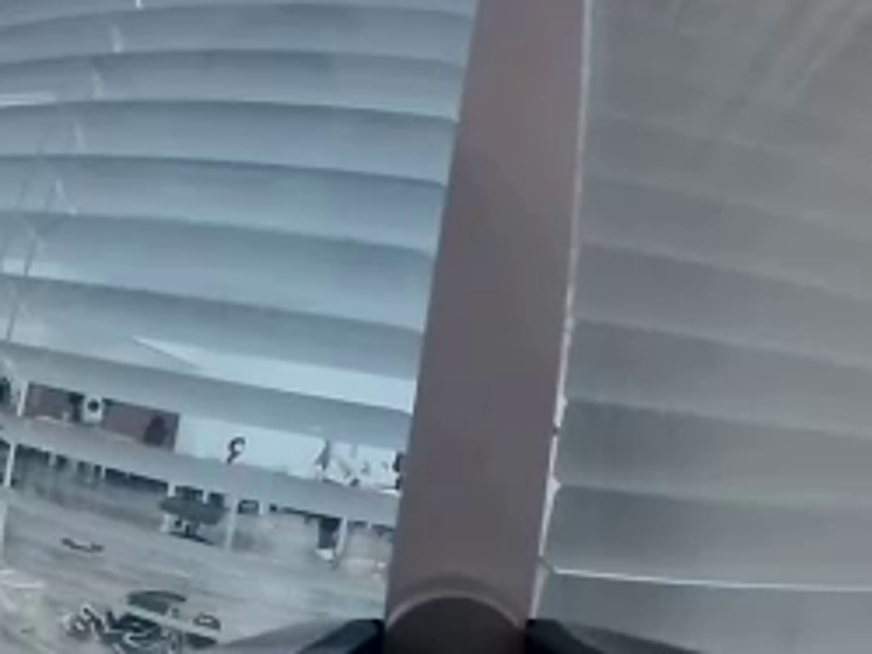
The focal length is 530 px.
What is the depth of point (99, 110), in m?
0.171
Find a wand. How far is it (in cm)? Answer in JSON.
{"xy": [506, 106], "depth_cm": 12.0}
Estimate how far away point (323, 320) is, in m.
0.156
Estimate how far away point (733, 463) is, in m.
0.143
